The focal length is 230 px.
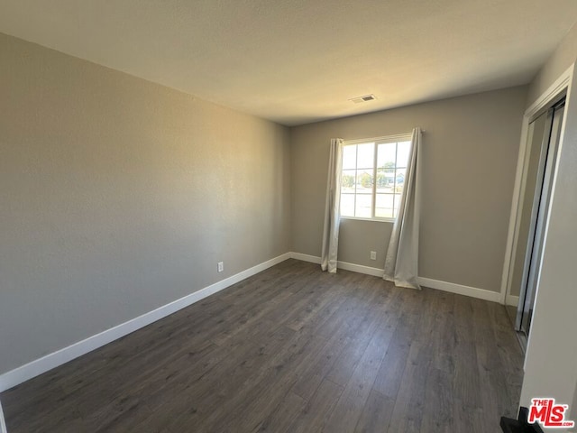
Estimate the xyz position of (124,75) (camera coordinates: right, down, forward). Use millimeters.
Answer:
(-1412, -1218, 2004)

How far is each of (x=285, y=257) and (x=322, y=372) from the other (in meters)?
2.59

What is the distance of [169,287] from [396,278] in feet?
9.30

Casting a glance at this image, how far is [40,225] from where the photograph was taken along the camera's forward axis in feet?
5.44

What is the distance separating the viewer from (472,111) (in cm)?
263

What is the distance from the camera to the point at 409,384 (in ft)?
5.27

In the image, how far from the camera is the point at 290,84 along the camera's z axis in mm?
2279

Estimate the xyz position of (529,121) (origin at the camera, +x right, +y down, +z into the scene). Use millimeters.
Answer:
(2408, -950, 2318)

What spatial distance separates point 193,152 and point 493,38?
2.70 metres

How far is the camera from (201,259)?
2.79 metres

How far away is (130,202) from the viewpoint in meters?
2.12

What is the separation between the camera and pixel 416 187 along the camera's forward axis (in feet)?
9.62

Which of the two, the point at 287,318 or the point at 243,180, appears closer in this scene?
the point at 287,318

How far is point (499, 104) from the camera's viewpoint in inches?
97.9

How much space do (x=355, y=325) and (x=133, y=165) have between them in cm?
260

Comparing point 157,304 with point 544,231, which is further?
point 157,304

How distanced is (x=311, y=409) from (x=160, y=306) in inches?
70.8

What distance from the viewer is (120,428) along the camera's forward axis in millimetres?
1317

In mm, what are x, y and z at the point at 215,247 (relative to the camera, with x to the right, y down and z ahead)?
(-932, 395, 2945)

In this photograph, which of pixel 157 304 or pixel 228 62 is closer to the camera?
pixel 228 62

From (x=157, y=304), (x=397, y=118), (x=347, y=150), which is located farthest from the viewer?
(x=347, y=150)

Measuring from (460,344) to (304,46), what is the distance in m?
2.70

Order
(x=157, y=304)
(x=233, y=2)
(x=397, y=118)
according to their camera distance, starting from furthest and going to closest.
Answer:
(x=397, y=118) > (x=157, y=304) > (x=233, y=2)
